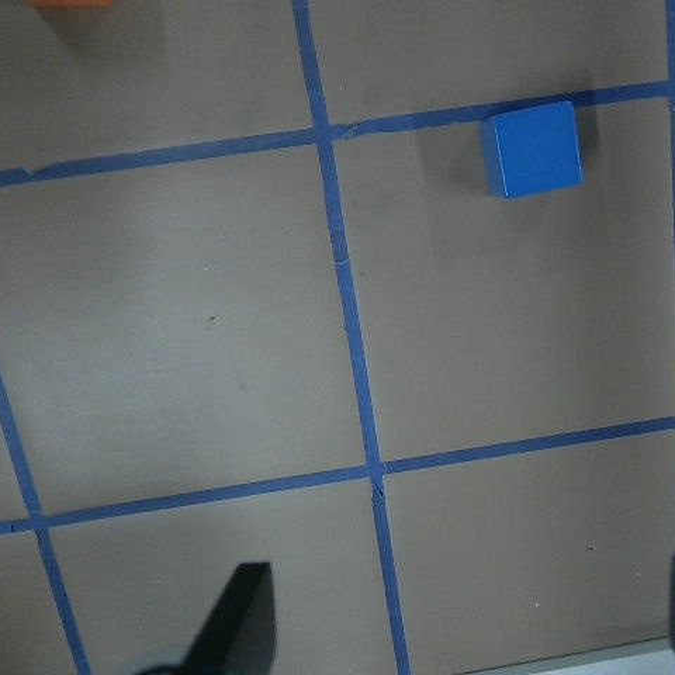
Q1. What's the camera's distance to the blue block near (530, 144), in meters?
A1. roughly 0.395 m

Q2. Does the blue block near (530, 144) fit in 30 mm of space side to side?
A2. no

